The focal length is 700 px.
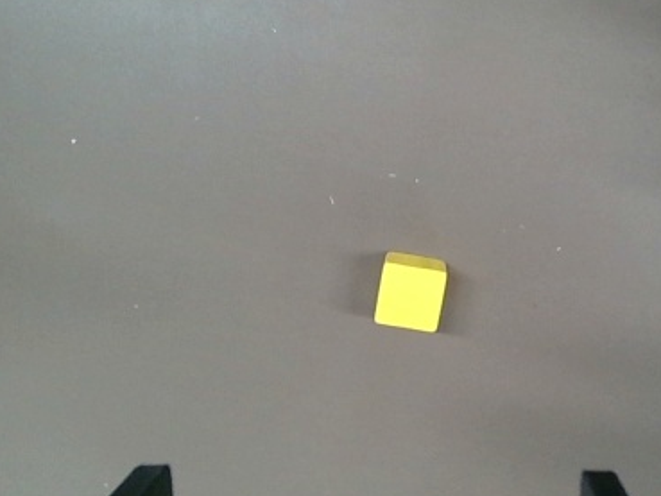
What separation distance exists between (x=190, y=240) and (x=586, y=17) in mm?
372

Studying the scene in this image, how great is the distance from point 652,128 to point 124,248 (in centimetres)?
45.0

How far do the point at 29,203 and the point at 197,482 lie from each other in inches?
11.13

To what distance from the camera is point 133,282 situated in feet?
2.029

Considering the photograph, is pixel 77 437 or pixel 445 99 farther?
pixel 77 437

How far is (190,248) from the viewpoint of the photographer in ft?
1.985

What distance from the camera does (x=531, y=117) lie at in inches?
21.32

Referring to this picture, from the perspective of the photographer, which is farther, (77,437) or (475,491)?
(77,437)

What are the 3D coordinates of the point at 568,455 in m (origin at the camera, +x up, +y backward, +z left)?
(-0.183, -0.588, -0.209)

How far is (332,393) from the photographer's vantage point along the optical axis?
2.003 ft

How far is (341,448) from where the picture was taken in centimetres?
61.9

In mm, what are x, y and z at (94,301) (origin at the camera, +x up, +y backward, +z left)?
(-46, -627, 199)

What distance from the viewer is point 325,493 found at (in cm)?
62.9

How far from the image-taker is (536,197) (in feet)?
1.813

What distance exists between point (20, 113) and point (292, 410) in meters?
0.336

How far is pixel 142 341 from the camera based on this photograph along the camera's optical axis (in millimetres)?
627

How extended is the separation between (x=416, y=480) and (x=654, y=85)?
0.394 metres

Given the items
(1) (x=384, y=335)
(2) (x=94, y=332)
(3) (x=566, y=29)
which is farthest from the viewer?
(2) (x=94, y=332)

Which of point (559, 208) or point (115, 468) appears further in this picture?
point (115, 468)

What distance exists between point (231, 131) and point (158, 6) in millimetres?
114

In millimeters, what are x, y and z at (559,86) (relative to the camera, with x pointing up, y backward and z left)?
(129, -534, -183)

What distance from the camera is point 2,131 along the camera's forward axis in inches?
24.06

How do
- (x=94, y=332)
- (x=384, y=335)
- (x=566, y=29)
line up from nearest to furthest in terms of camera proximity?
(x=566, y=29)
(x=384, y=335)
(x=94, y=332)
